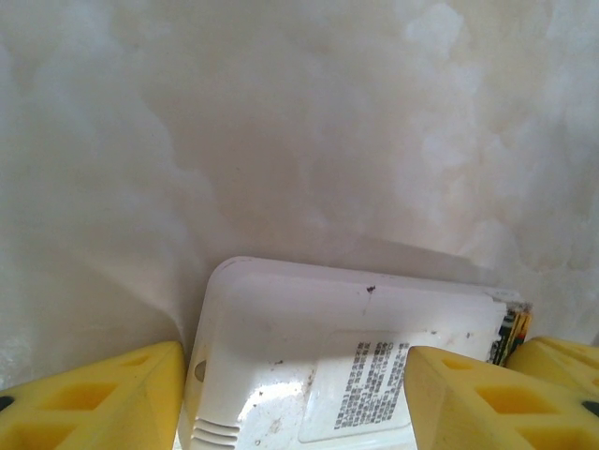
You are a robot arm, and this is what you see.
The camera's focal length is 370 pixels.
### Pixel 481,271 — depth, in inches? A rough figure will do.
Roughly 5in

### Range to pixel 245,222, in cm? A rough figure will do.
Roughly 9cm

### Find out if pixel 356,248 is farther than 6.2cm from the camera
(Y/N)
Y

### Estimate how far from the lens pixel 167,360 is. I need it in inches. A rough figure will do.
Roughly 3in

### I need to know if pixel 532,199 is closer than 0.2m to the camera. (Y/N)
Y

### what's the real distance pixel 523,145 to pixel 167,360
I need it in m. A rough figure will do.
Roughly 0.14m

